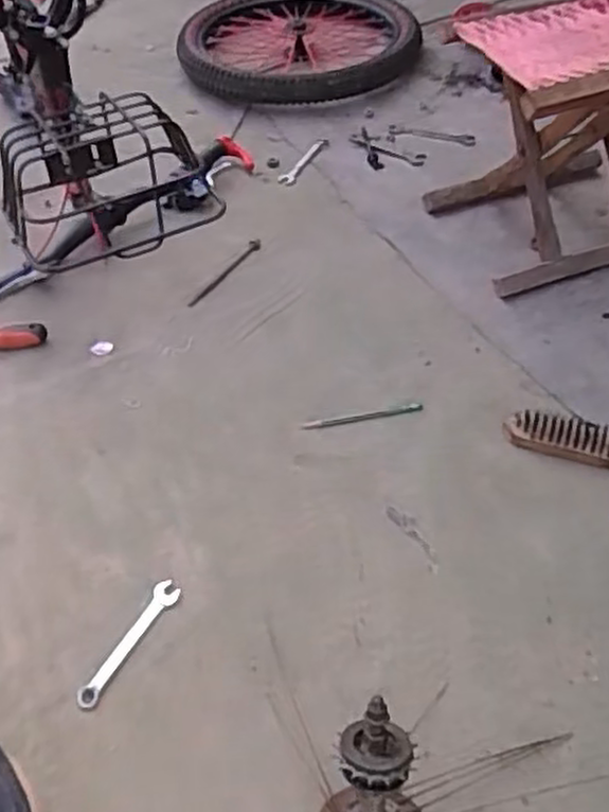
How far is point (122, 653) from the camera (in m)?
0.765
